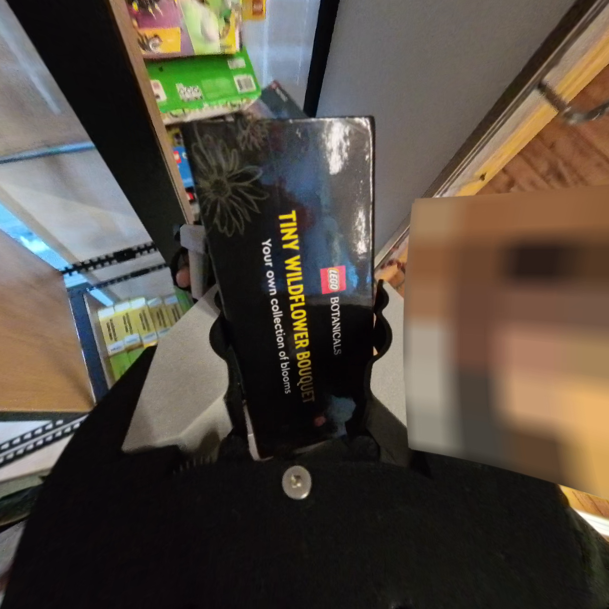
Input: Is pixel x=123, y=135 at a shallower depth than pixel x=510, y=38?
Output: yes
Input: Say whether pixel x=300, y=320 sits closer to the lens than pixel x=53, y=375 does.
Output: yes
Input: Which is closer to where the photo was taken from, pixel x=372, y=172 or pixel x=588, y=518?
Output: pixel x=372, y=172
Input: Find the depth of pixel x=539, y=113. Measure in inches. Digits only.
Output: 58.5
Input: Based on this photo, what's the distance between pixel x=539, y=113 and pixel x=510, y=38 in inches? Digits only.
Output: 64.4
